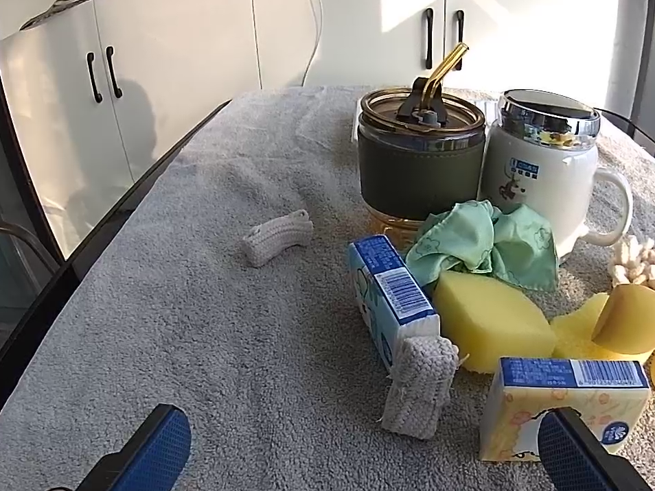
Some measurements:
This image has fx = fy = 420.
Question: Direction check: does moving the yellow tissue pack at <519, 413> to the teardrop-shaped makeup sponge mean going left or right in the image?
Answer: Right

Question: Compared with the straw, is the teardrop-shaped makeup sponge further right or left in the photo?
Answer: Right

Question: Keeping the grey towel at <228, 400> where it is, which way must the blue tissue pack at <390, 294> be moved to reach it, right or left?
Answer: Left

